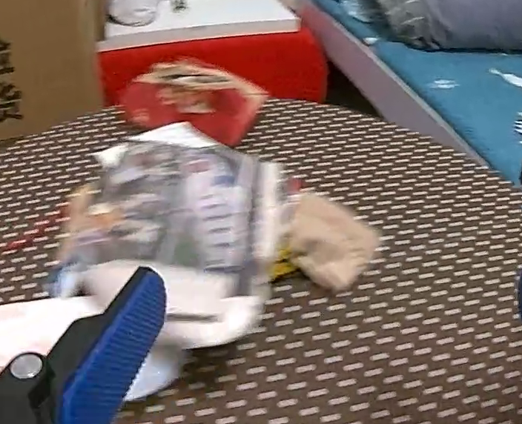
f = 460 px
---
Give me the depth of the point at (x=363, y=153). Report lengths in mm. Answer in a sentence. The image puts the point at (x=363, y=153) at a depth of 396 mm.
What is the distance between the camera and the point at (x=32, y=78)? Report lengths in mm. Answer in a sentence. The camera sees the point at (x=32, y=78) at a depth of 927 mm.
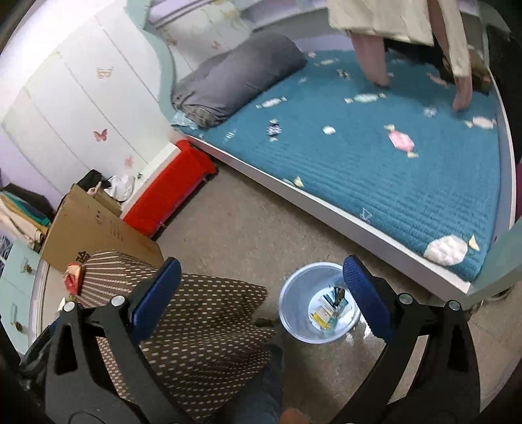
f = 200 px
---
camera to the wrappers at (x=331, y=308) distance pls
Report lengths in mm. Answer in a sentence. The camera's distance to the wrappers at (x=331, y=308) comes out to 681 mm.
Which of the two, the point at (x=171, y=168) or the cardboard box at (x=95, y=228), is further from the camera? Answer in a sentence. When the point at (x=171, y=168) and the cardboard box at (x=95, y=228) are compared by camera distance, the farther is the point at (x=171, y=168).
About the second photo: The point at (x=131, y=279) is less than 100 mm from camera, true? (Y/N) N
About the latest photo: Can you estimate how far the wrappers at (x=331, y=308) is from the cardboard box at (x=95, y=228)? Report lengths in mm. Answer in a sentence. The Euclidean distance from the cardboard box at (x=95, y=228) to the wrappers at (x=331, y=308) measures 1249 mm.
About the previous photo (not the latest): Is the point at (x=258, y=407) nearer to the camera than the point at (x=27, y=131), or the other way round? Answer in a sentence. Between the point at (x=27, y=131) and the point at (x=258, y=407), the one closer to the camera is the point at (x=258, y=407).
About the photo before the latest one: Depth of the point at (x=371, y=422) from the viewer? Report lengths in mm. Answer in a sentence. Along the camera's viewing axis, the point at (x=371, y=422) is 226 mm out.
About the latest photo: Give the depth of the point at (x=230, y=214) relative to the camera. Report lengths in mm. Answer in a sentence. The depth of the point at (x=230, y=214) is 1277 mm.
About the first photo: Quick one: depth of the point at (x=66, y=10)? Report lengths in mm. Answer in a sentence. The distance from the camera to the point at (x=66, y=10) is 851 mm.
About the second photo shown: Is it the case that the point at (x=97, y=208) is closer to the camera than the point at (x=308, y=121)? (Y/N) N
